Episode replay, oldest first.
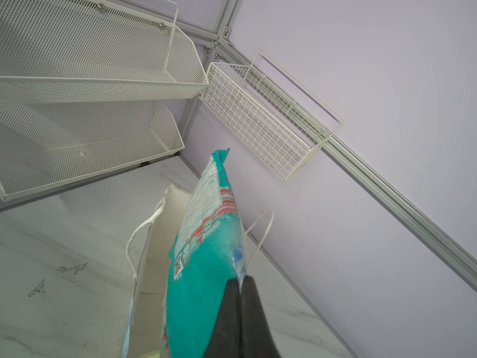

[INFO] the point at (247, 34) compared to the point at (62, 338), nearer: The point at (62, 338)
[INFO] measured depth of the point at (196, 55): 411 millimetres
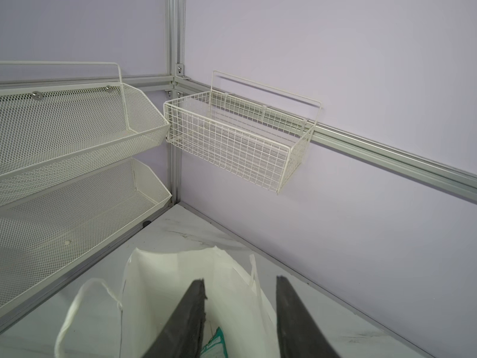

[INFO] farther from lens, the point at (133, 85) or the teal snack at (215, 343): The point at (133, 85)
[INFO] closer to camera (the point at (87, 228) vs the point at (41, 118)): The point at (41, 118)
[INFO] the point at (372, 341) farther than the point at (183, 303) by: 407 millimetres
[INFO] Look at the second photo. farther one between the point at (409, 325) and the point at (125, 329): The point at (409, 325)
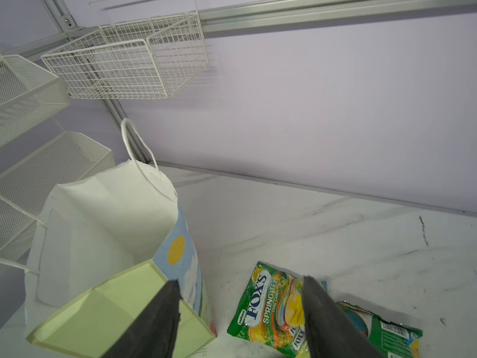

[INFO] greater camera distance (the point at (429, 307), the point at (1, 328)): The point at (1, 328)
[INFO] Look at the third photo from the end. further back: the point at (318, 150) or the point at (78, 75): The point at (318, 150)
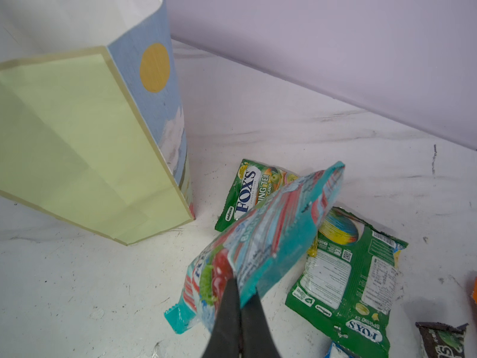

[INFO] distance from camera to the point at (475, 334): 285 millimetres
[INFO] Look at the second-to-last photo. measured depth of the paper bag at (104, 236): 366 millimetres
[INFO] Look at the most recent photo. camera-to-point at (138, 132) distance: 150 millimetres
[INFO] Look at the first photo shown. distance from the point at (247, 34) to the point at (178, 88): 280 millimetres
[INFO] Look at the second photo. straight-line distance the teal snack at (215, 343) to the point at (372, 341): 376 millimetres
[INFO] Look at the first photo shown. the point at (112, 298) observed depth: 414 millimetres
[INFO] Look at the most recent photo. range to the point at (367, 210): 352 millimetres
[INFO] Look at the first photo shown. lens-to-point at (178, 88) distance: 373 millimetres
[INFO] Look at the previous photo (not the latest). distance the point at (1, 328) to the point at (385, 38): 925 millimetres
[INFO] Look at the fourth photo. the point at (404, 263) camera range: 319 millimetres
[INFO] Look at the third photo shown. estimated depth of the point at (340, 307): 347 millimetres
